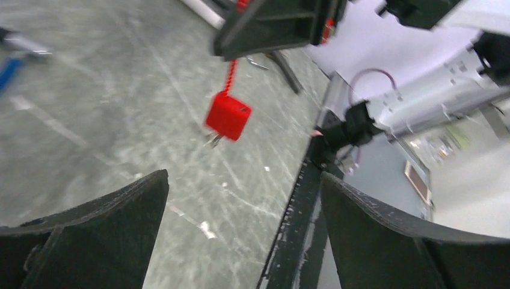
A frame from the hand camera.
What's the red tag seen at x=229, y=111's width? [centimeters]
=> 3.2 centimeters.
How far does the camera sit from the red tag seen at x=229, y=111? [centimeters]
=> 21.1 centimeters.
